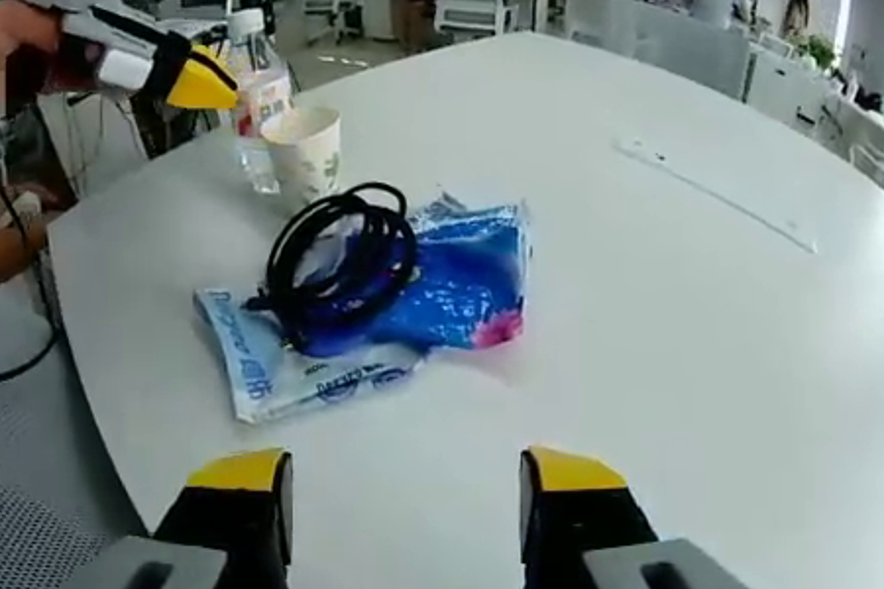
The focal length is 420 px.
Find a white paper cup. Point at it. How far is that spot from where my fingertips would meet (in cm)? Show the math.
Where the fingertips would meet: pixel (429, 437), depth ≈ 12.8 cm
White paper cup: pixel (307, 167), depth ≈ 31.5 cm
Ahead = object depth - fingertip depth = 31.5 - 12.8 = 18.7 cm
Right of the fingertips ≈ -8.0 cm
Down from the fingertips ≈ -13.4 cm
Total distance = √(ahead² + right² + down²) = √(18.7² + (-8.0)² + (-13.4)²) = 24.4 cm
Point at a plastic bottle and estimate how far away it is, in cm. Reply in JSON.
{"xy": [264, 79], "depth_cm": 31.8}
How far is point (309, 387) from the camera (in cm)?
22.3
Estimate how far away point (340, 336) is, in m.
0.25
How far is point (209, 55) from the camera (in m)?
0.24
